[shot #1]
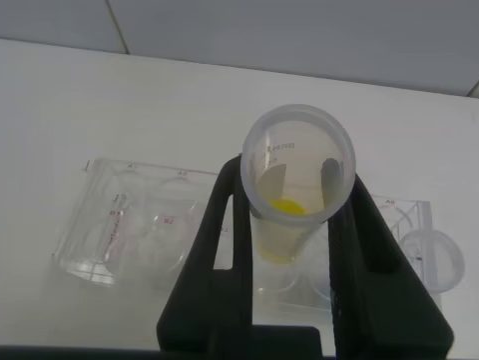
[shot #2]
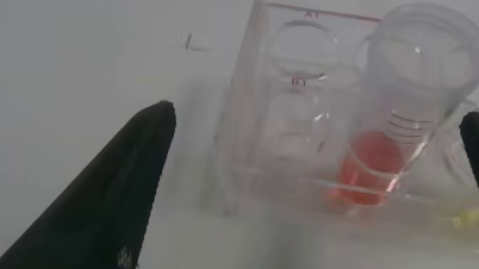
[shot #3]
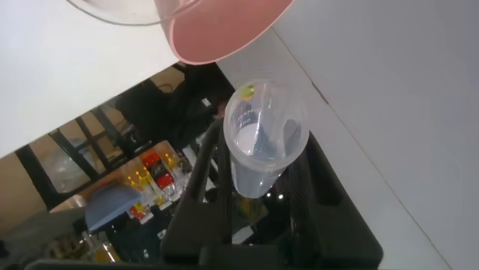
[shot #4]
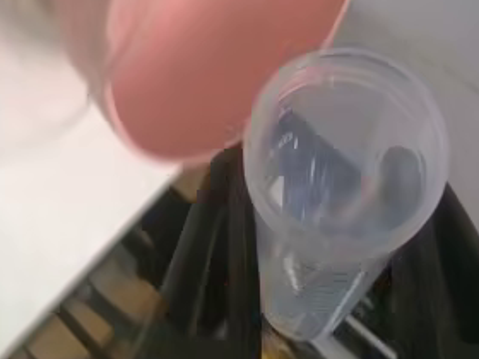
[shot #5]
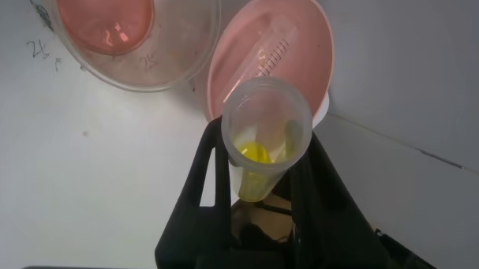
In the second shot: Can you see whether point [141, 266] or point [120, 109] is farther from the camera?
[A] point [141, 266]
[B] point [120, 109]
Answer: [B]
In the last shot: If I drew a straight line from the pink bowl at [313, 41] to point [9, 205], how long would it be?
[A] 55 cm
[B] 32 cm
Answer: [B]
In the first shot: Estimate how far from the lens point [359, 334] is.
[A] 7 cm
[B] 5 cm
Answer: [A]
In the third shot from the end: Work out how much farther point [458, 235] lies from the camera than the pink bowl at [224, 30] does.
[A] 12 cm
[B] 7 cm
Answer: [B]
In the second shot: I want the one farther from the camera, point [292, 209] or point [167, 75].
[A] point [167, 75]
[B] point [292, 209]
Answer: [A]
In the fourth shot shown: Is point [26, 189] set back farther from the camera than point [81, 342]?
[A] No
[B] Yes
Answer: [A]
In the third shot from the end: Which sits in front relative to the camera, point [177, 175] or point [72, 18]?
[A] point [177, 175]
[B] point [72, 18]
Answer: [B]
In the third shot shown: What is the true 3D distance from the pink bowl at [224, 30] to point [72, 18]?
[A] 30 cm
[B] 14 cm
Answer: [B]
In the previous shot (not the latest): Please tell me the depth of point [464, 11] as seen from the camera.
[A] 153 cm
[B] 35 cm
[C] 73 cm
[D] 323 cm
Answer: [B]
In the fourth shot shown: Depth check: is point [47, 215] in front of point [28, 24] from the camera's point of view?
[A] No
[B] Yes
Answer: [A]
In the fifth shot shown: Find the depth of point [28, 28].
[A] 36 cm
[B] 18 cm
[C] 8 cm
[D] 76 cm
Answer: [B]
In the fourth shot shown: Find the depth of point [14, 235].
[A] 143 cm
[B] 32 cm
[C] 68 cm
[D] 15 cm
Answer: [B]
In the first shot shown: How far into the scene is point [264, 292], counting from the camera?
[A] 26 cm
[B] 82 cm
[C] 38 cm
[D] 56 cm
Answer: [A]
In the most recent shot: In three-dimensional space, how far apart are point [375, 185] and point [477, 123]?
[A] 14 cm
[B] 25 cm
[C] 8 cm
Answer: [B]
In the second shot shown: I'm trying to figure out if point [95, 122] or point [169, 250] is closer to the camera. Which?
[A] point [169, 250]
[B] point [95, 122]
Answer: [A]
